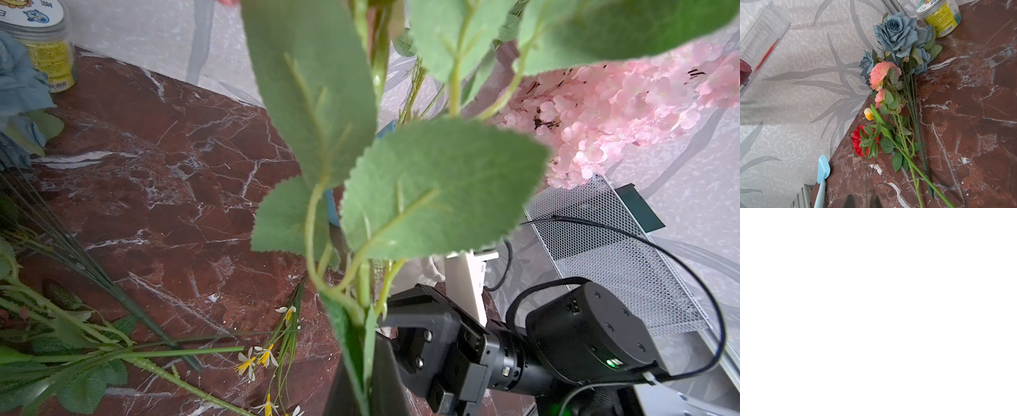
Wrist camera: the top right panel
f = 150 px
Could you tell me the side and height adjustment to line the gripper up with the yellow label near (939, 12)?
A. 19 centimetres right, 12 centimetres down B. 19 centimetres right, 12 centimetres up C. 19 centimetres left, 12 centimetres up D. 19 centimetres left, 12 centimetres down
B
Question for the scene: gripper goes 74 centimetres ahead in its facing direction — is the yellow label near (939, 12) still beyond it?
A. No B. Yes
A
